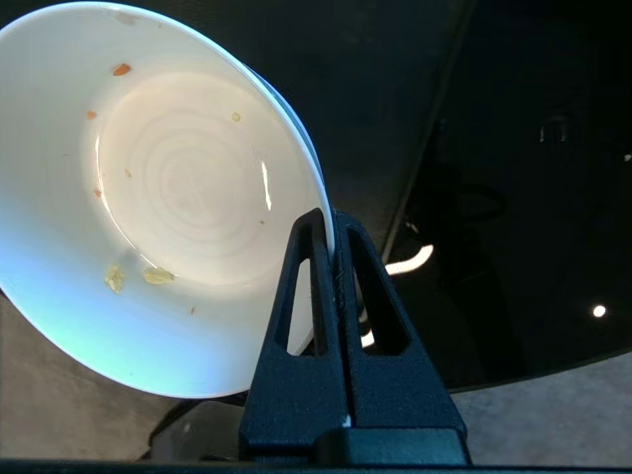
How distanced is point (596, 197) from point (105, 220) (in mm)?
257

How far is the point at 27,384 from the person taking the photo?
3.434 ft

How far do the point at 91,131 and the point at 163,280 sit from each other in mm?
67

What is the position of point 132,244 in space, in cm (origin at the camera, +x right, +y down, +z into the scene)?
(-8.1, 0.3, 18.3)

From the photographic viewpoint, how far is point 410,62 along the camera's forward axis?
0.25m

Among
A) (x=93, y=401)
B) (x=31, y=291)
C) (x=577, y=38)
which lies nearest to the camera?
(x=31, y=291)

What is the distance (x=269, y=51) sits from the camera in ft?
0.87

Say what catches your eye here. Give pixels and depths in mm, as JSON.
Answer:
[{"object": "dish", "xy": [133, 197], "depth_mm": 174}]

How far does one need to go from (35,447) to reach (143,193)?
1231 millimetres

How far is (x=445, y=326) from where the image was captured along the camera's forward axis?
28.1 centimetres

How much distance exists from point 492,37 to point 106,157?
0.21 metres

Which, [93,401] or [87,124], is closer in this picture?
[87,124]

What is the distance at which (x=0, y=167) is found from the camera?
0.14 meters

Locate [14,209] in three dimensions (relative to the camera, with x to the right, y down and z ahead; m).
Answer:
(-0.111, -0.010, 0.149)

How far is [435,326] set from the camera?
28.3cm

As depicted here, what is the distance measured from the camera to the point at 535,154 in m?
0.25

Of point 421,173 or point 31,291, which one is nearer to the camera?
point 31,291

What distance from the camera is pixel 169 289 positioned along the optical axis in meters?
0.18
